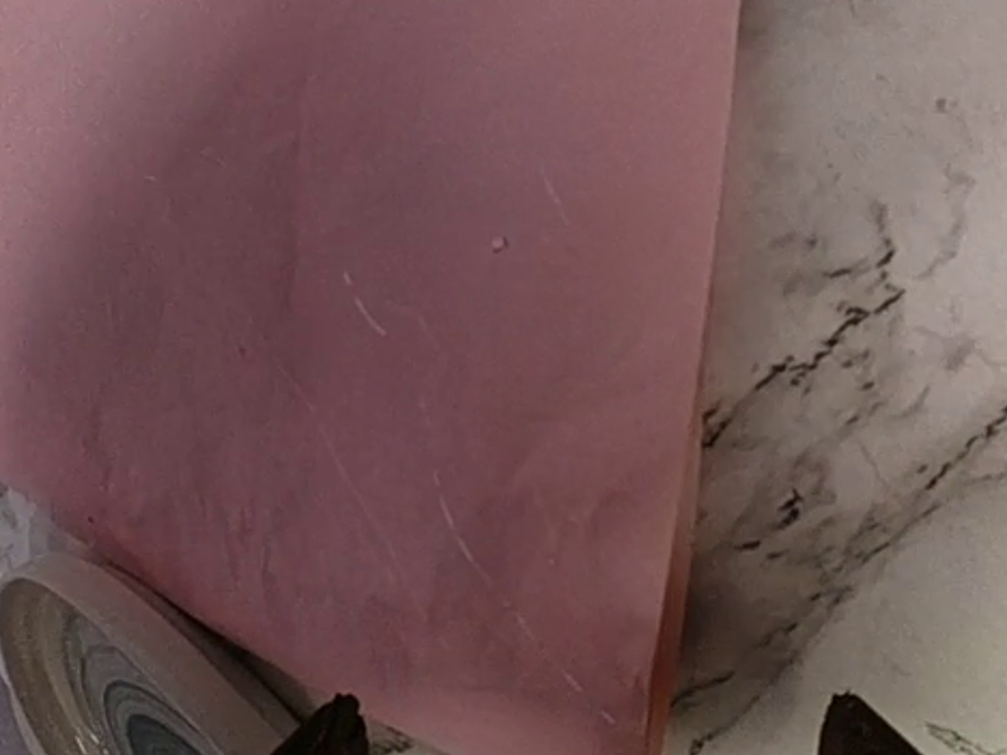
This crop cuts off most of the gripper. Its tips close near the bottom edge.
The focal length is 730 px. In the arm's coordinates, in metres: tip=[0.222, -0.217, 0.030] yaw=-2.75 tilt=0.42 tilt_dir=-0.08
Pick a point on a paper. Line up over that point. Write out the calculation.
Paper: pixel (313, 220)
Where the gripper would land: (638, 657)
Error right in the picture ≈ -0.057 m
Error up in the picture ≈ 0.071 m
Picture right, in the arm's axes = (cos(yaw), sin(yaw)) = (cos(-2.75), sin(-2.75)) = (-0.924, -0.382)
Picture up, in the arm's axes = (-sin(yaw), cos(yaw)) = (0.382, -0.924)
Move = error right × picture right + error up × picture up = -0.057 × (-0.924, -0.382) + 0.071 × (0.382, -0.924) = (0.080, -0.044) m
Goal = tip + move = (0.222, -0.217) + (0.080, -0.044) = (0.302, -0.261) m
Distance to move = √(0.080² + (-0.044)²) = 0.091 m
Lined up before moving (within 0.02 m)? 0.091 ≥ 0.02, so no
